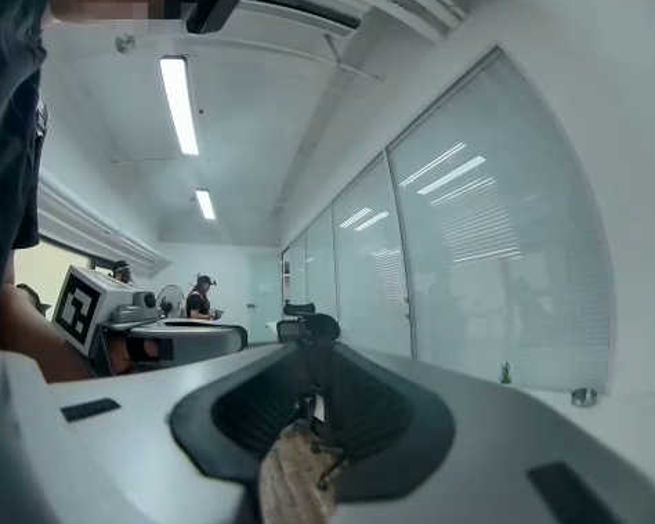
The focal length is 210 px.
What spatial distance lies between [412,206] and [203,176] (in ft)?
11.390

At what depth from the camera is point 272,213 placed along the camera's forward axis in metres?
4.817

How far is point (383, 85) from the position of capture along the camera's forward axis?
4.902 feet

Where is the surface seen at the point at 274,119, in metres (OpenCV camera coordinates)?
(-0.684, -1.853, 2.317)

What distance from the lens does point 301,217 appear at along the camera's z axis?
136.75 inches

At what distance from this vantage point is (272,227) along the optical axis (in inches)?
190.86

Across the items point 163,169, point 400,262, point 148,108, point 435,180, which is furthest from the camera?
point 163,169

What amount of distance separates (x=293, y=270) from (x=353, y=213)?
210.9 centimetres

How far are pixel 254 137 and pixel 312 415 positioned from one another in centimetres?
319.3

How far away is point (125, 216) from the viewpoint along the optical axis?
8.693ft

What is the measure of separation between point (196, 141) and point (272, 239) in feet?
10.228

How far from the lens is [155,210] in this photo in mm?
3660

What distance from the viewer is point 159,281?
3.597 m

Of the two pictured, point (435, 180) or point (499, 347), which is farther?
point (435, 180)

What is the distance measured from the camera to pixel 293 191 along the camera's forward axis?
400.8 cm

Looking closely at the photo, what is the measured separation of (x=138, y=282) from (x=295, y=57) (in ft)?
14.792

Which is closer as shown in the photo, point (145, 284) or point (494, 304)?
point (494, 304)

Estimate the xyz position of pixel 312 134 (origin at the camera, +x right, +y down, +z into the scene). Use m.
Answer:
(-0.198, -1.855, 2.727)

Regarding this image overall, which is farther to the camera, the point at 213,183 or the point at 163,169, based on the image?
the point at 213,183

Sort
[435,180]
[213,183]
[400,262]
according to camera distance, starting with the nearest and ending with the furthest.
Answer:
[435,180], [400,262], [213,183]

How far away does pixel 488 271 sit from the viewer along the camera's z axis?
87.2 centimetres

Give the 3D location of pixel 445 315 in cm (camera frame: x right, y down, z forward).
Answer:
(65.3, 30.6, 107.8)

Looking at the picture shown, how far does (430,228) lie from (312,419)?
4.429 feet
